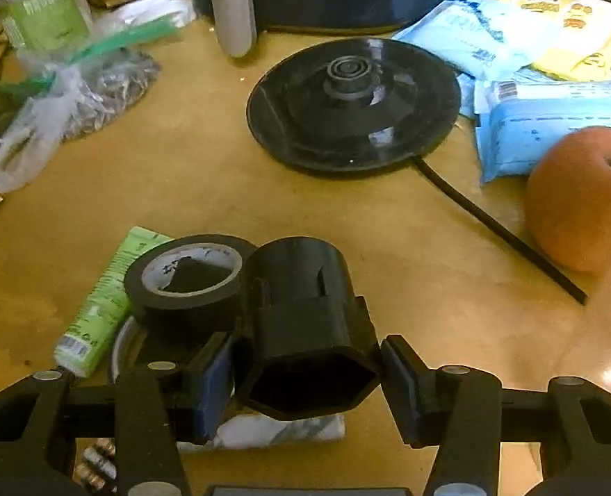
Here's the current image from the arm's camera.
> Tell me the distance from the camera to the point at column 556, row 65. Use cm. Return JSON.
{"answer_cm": 33.2}
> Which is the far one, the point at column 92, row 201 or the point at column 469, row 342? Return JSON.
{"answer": "point at column 92, row 201"}
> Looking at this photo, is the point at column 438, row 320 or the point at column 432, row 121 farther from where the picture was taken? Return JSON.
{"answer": "point at column 432, row 121"}
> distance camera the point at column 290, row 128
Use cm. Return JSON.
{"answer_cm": 34.6}
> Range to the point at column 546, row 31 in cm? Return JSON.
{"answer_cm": 34.1}
